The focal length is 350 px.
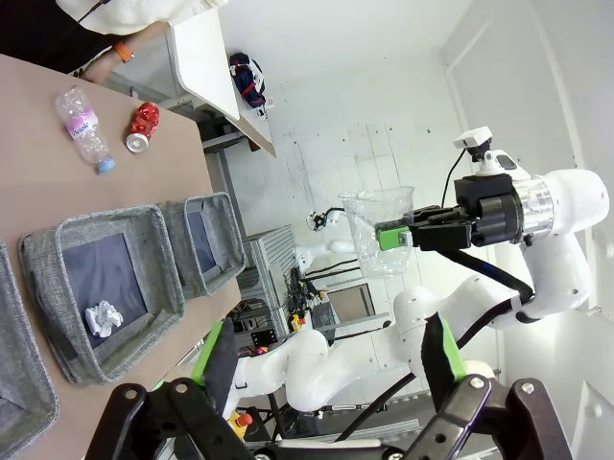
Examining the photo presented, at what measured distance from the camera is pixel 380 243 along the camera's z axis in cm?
40.9

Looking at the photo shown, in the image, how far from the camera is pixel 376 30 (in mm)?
2472

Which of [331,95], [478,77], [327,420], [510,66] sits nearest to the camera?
[510,66]

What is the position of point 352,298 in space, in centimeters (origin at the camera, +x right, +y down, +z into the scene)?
(35.1, 51.2, 284.4)

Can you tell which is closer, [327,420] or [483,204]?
[483,204]

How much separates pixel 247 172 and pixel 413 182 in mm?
1672

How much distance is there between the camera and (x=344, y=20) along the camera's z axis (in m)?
2.265

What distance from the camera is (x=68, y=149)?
476mm

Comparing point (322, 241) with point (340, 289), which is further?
point (322, 241)

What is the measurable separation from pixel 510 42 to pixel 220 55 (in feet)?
6.596

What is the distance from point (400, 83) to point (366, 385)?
3329 mm

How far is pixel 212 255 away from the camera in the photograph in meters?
0.956

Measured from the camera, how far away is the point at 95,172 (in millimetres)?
541

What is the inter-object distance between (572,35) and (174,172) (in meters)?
2.097

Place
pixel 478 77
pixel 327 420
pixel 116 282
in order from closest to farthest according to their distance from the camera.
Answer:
pixel 116 282 → pixel 478 77 → pixel 327 420

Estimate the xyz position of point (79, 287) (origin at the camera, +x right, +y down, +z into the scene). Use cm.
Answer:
(-35.3, 7.7, 44.7)

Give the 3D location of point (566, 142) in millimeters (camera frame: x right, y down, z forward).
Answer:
(1604, -592, 1702)

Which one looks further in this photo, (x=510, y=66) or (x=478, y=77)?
(x=478, y=77)

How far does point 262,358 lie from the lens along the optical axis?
2.977 feet

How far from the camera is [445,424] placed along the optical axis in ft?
0.259

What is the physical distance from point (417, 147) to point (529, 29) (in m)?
1.743

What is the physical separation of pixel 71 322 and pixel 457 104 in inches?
144.46

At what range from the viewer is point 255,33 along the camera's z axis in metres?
2.227
